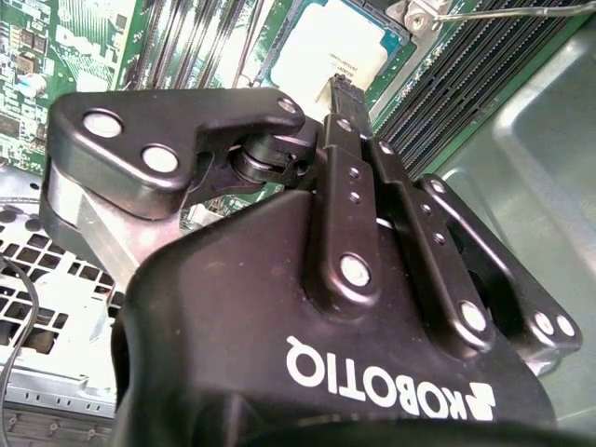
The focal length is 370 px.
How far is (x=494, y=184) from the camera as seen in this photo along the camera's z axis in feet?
0.610

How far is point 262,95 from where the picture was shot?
0.122 meters

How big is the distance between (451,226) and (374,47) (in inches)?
3.50

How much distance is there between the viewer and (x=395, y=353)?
75mm

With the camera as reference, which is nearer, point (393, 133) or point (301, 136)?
point (301, 136)

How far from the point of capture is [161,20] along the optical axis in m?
0.149

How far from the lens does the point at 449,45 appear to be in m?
0.162

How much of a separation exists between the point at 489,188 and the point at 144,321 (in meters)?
0.178

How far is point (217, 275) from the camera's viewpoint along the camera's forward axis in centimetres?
7.0

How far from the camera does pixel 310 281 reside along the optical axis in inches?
2.96

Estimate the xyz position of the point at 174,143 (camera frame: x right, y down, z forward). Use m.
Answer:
(-0.029, -0.017, 0.087)

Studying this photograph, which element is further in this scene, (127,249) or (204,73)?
(204,73)

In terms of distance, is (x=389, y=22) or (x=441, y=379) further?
(x=389, y=22)

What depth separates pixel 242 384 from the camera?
0.058 meters

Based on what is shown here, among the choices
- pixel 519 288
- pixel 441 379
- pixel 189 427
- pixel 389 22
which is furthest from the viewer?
pixel 389 22

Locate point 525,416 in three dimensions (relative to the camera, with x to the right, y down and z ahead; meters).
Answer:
(0.048, 0.042, 0.077)

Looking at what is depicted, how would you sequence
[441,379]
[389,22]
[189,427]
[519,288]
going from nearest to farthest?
[189,427] < [441,379] < [519,288] < [389,22]

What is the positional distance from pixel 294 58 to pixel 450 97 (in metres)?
0.076

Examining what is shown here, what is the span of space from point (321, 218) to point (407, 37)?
11.5 cm

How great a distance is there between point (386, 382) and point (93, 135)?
77 millimetres

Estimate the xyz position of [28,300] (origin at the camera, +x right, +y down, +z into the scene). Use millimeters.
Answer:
(-175, 54, 238)

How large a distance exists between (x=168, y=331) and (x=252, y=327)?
1.4 cm

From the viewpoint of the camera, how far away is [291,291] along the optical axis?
2.93 inches
